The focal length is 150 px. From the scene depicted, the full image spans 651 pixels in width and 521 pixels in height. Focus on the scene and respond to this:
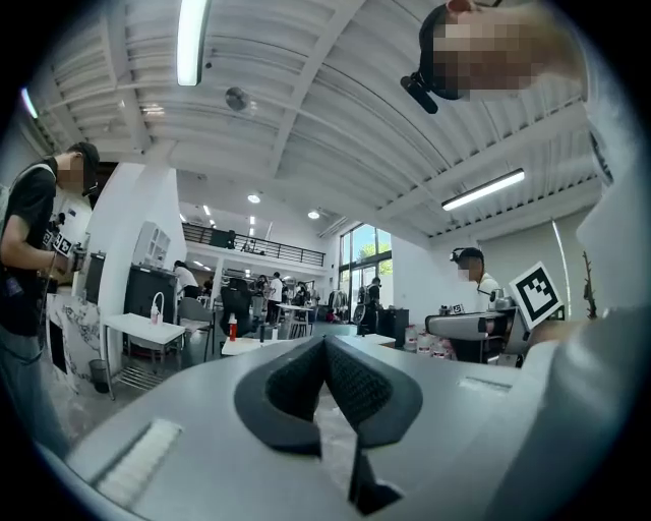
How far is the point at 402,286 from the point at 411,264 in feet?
2.249

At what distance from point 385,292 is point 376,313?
1.679 meters

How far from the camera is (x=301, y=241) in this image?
27.110 ft

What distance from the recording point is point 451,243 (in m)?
2.990

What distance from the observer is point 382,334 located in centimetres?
328.4

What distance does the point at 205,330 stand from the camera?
157.7cm

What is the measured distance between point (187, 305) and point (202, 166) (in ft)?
5.539

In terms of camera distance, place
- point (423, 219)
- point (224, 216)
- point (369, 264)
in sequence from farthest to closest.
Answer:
point (224, 216) → point (369, 264) → point (423, 219)

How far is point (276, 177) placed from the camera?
176.8cm

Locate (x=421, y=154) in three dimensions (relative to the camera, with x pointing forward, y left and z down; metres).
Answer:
(1.365, -1.081, -1.198)

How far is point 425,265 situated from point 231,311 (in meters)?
4.265

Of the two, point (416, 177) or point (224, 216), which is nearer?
point (416, 177)

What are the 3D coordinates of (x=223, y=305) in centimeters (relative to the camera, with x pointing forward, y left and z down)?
(195.8, 151.2, 67.9)

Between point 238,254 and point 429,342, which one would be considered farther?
point 238,254

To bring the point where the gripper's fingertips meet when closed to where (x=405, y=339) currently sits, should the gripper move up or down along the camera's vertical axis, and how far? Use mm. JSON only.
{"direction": "down", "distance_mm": 1638}

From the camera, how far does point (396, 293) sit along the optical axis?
4201 millimetres

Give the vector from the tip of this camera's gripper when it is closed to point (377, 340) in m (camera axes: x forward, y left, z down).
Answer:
(1.705, -0.669, 1.005)

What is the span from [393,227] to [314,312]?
2540 millimetres

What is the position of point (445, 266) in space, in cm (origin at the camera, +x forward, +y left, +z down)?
(307.2, -279.1, 15.0)

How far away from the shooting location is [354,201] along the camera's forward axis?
7.693ft

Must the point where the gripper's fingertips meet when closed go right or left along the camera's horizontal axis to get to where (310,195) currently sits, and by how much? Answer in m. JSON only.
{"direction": "left", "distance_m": 0.221}

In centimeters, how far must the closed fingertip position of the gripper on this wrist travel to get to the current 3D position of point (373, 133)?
182.1

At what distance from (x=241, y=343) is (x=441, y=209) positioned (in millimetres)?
3482

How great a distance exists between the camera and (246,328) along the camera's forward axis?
195.3 cm

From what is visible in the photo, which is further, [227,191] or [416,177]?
[227,191]

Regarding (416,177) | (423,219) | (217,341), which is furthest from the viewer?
(423,219)

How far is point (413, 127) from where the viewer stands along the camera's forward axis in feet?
3.583
